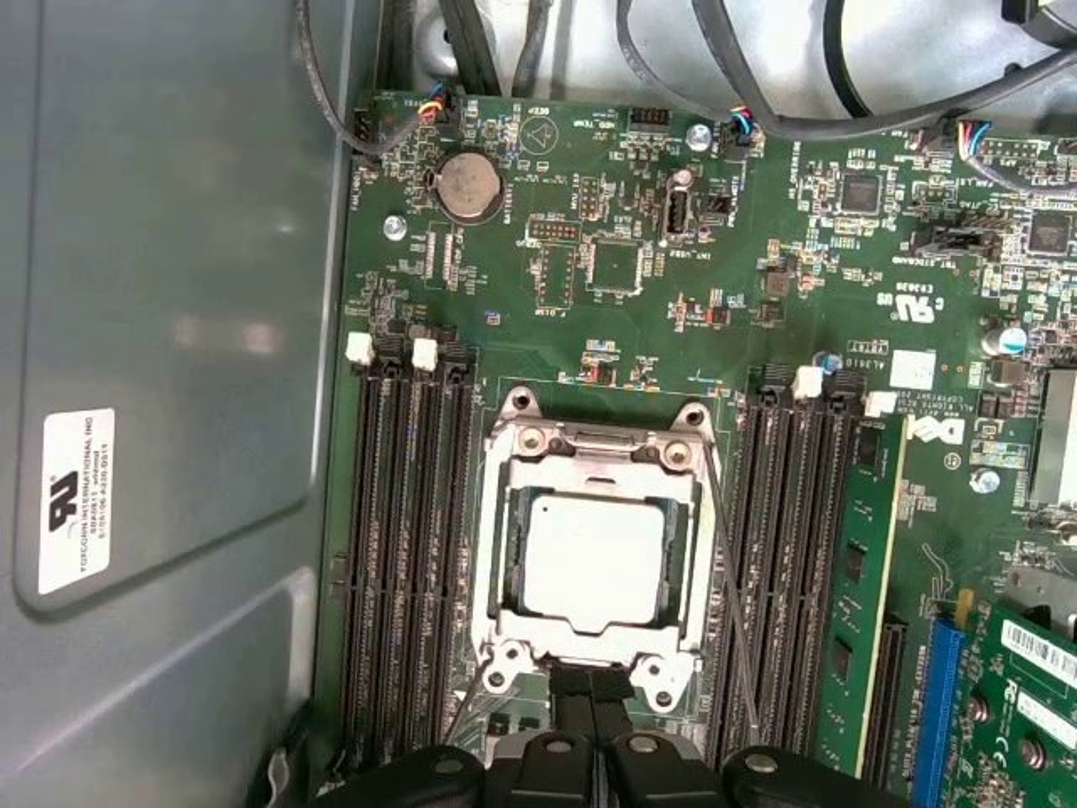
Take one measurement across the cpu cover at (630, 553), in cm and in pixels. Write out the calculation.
Physical size ~ 7.7 cm
Edges: (477, 539), (713, 562)
Apparent size = sqrt((713 - 477)**2 + (562 - 539)**2) = 237 px
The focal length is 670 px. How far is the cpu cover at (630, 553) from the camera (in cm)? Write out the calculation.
Depth = focal length * physical size / apparent size = 670 * 7.7 / 237 = 21.8 cm
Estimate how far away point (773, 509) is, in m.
0.209
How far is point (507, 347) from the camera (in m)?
0.217
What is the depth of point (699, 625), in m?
0.217
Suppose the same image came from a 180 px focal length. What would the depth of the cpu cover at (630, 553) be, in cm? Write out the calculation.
Depth = focal length * physical size / apparent size = 180 * 7.7 / 237 = 5.8 cm
